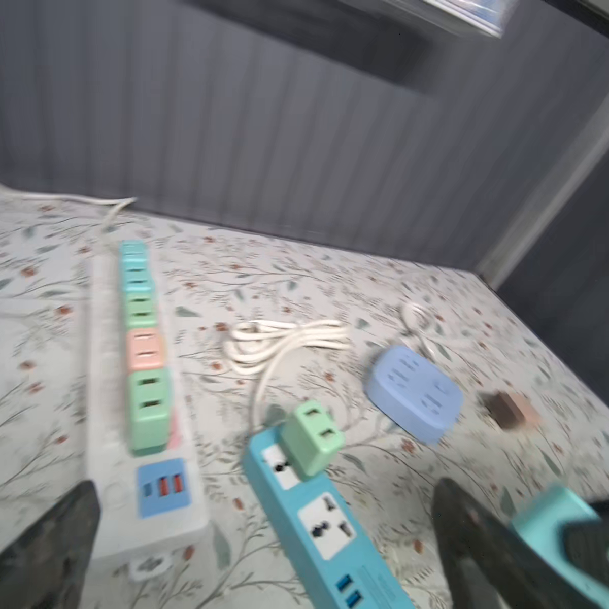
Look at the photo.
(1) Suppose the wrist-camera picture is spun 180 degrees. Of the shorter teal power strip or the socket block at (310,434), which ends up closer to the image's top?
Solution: The shorter teal power strip
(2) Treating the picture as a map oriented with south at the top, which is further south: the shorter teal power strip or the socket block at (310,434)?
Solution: The socket block
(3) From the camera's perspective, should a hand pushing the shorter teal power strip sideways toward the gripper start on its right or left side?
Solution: Right
